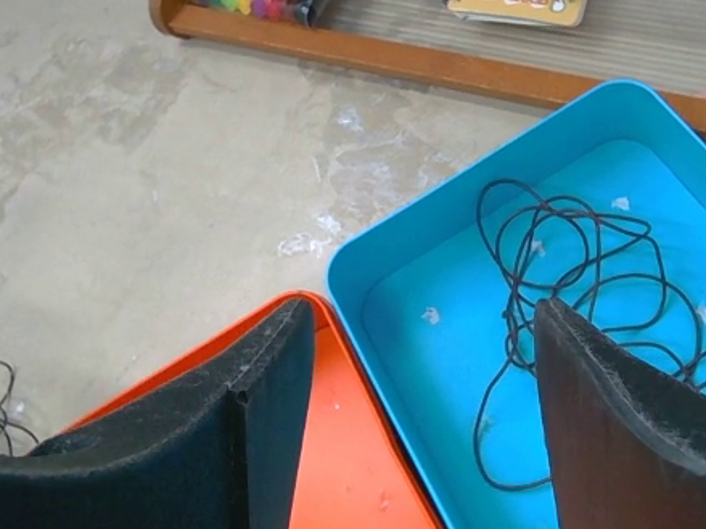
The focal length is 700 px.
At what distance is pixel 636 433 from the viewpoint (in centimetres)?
7.6

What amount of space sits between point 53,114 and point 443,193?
34.2cm

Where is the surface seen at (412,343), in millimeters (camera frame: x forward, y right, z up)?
(370, 32, -41)

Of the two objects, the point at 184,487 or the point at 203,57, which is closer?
the point at 184,487

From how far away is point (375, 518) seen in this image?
0.341 meters

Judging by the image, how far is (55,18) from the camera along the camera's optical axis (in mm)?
589

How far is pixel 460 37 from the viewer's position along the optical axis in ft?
1.393

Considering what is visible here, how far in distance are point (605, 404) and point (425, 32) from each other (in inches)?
15.21

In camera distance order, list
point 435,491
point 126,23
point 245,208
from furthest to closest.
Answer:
1. point 126,23
2. point 245,208
3. point 435,491

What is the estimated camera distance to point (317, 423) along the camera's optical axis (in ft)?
1.213

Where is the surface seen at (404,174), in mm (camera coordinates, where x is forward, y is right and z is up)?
(415, 31, 54)

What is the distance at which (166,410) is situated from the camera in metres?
0.090

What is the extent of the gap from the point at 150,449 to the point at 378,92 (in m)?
0.395

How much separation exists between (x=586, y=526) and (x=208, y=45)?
1.574 ft

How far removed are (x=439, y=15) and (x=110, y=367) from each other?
29.5cm

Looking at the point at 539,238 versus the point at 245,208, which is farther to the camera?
the point at 245,208

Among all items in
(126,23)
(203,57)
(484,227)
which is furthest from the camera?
(126,23)

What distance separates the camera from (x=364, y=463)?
0.353m

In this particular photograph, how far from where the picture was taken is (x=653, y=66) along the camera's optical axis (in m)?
0.370

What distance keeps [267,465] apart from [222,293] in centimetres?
32.4

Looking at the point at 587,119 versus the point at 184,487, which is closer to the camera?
the point at 184,487

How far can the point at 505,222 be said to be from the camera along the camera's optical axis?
1.219 feet

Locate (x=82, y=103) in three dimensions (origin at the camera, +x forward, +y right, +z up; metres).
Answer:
(0.536, -0.198, 0.120)
